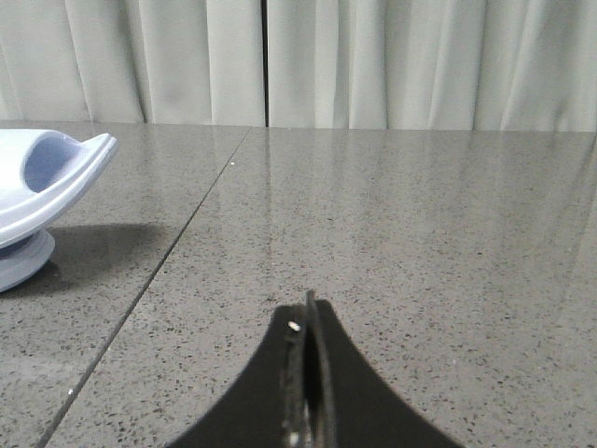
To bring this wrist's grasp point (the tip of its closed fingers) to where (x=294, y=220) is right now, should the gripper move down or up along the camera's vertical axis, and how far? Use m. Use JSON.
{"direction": "up", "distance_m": 0.025}

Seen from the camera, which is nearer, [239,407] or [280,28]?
[239,407]

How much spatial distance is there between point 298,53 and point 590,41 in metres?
0.414

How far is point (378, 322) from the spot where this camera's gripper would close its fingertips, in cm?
16.6

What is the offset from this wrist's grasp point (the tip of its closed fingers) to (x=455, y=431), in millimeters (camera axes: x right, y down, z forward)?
(67, 63, 86)

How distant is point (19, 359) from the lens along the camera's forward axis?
0.797ft

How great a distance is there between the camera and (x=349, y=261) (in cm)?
34.0

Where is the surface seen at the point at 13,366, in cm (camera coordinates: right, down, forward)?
(-14.5, 7.9, 23.8)

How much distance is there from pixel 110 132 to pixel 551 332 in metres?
0.635

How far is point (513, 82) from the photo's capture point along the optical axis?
0.685 m

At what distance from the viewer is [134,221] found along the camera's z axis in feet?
1.317

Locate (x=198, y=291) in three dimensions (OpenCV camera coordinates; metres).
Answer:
(-0.064, 0.052, 0.302)

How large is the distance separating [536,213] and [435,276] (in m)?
0.167

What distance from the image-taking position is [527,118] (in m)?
0.708

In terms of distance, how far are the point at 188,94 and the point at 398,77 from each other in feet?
1.077

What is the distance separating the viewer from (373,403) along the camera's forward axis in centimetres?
7.1

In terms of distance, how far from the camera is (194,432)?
65 mm

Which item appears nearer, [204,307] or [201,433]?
[201,433]

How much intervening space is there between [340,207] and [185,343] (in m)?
0.223

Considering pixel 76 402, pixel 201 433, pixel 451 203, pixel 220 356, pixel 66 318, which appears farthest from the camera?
pixel 451 203

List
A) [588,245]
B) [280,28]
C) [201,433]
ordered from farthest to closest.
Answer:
[280,28], [588,245], [201,433]

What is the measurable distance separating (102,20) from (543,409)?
28.30 inches

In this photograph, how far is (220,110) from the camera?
0.736 meters

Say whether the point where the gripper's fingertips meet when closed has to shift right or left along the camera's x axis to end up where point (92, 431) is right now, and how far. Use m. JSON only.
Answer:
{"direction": "left", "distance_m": 0.091}

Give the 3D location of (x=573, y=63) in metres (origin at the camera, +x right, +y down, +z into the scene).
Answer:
(0.407, -0.218, 0.679)

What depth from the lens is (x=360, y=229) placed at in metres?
0.390

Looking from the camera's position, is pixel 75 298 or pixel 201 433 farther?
pixel 75 298
